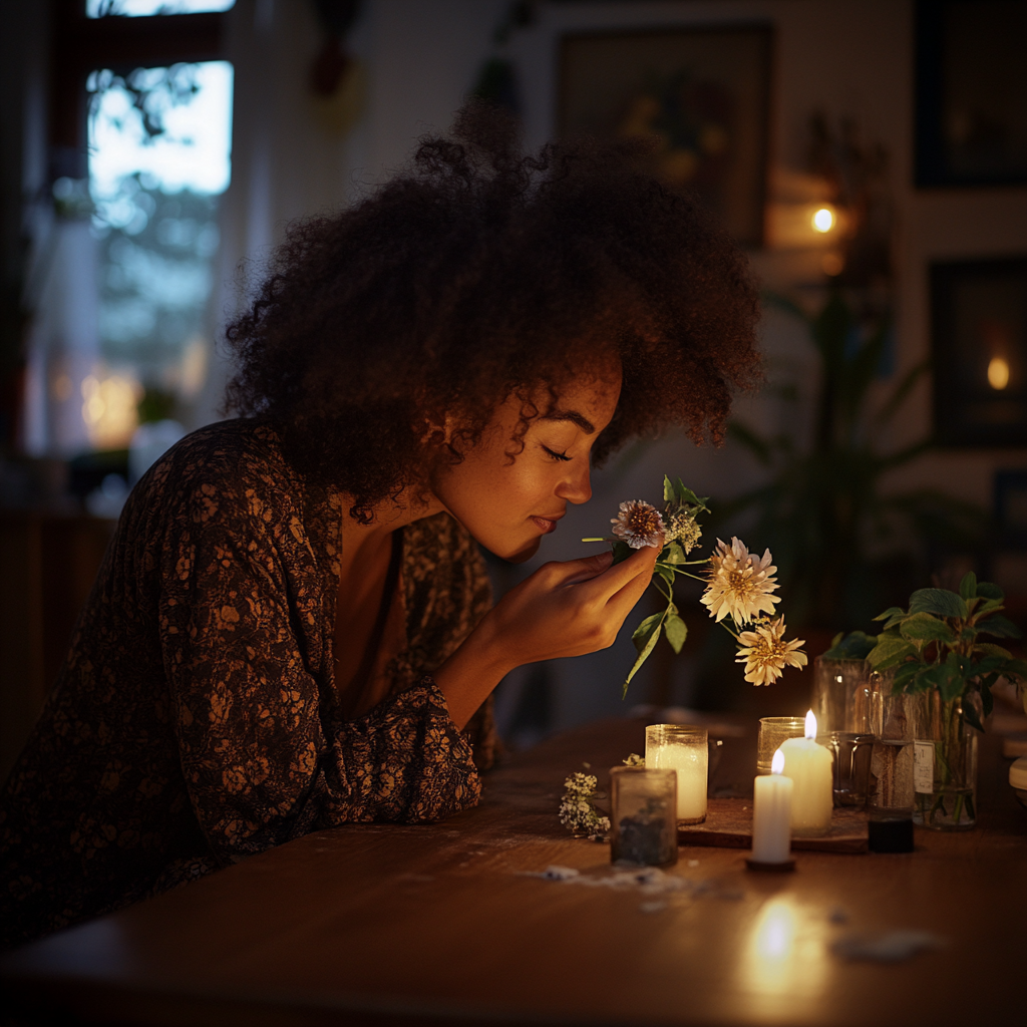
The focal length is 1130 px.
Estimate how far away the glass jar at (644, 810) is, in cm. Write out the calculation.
Edge pixels: (643, 767), (643, 865)
Actual size: about 8.5 cm
Apparent size = 865 - 767 = 98 px
Depth = focal length * actual size / apparent size = 1130 * 8.5 / 98 = 98.0 cm
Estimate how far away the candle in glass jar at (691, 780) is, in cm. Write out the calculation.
Edge pixels: (681, 725), (681, 823)
Actual size: about 9.9 cm
Apparent size = 823 - 725 = 98 px
Depth = focal length * actual size / apparent size = 1130 * 9.9 / 98 = 114.2 cm
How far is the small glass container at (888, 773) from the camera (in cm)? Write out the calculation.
Edge pixels: (889, 672), (888, 852)
Actual size: about 18.4 cm
Apparent size = sqrt((889 - 888)^2 + (852 - 672)^2) = 180 px
Depth = focal length * actual size / apparent size = 1130 * 18.4 / 180 = 115.5 cm
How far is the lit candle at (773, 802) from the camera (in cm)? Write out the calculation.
Edge pixels: (776, 750), (776, 870)
Actual size: about 10.4 cm
Apparent size = 870 - 750 = 120 px
Depth = focal length * actual size / apparent size = 1130 * 10.4 / 120 = 97.9 cm
